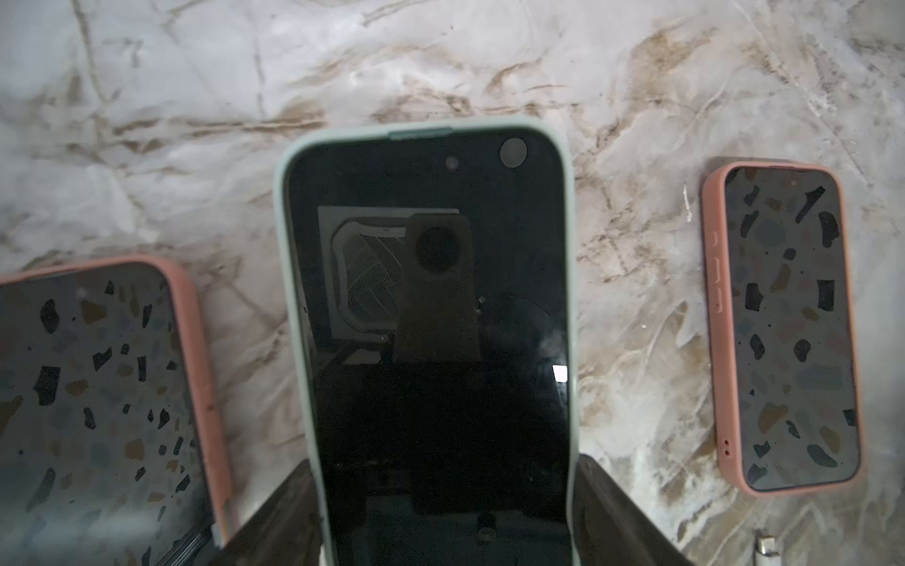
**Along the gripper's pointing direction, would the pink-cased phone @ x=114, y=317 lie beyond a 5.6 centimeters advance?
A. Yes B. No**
B

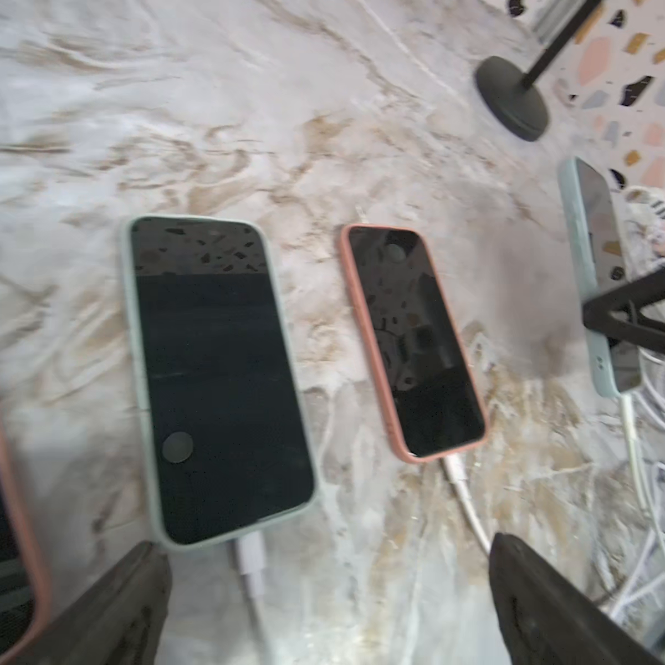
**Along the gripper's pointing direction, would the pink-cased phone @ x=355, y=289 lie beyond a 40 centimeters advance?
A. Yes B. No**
B

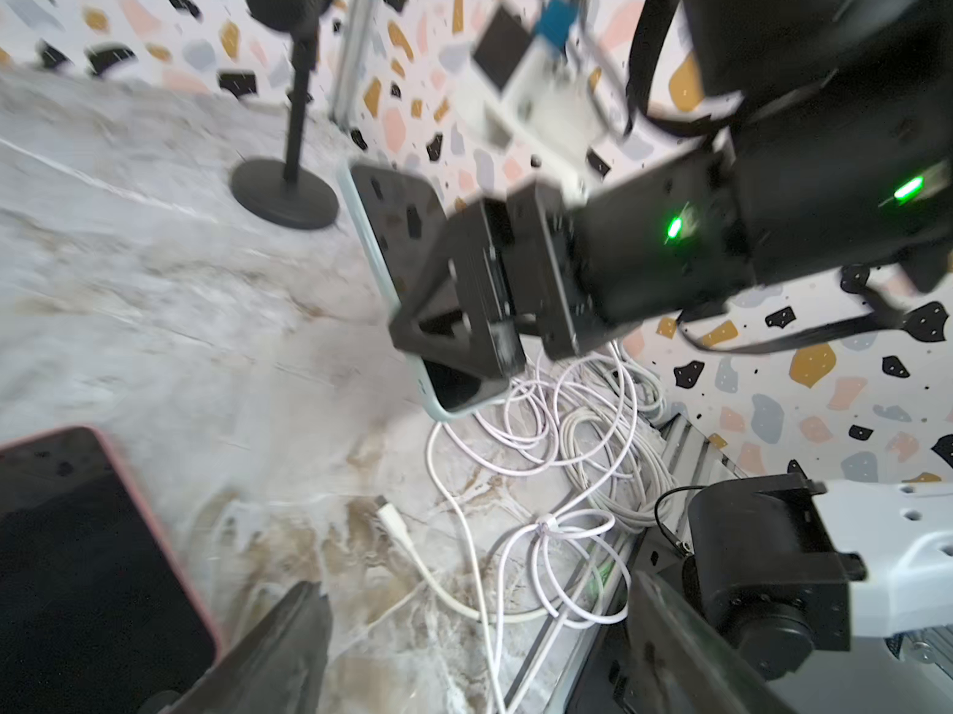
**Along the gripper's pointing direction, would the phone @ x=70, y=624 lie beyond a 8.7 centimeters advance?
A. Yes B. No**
B

